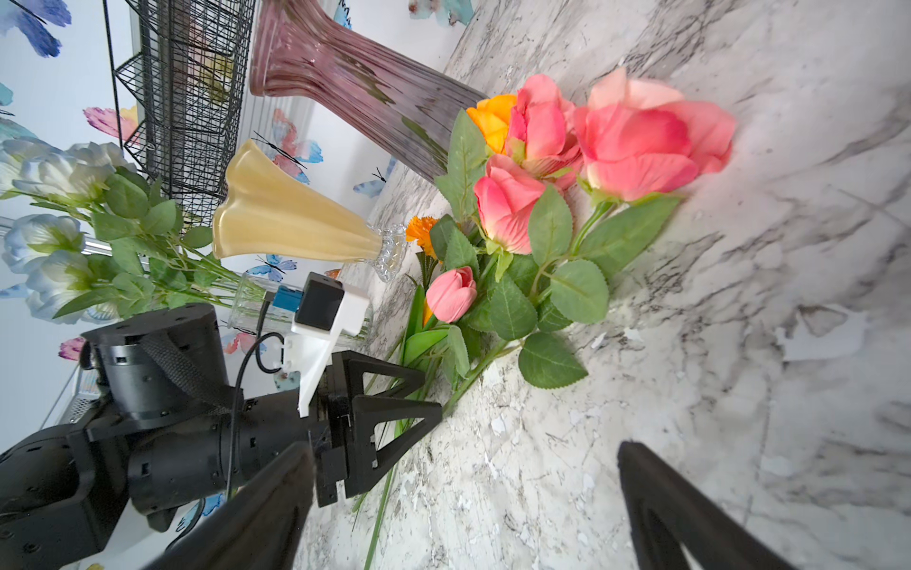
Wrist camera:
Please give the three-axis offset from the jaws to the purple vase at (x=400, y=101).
left 5.6cm, up 9.6cm, forward 26.5cm
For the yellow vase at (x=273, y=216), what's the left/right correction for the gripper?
left 22.3cm
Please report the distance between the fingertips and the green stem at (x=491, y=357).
around 16.9cm
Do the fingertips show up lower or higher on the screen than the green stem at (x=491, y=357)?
lower
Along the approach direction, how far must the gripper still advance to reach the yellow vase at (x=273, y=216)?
around 30.8cm
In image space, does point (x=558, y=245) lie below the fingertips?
no
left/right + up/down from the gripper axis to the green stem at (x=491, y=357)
right 2.6cm, down 8.0cm
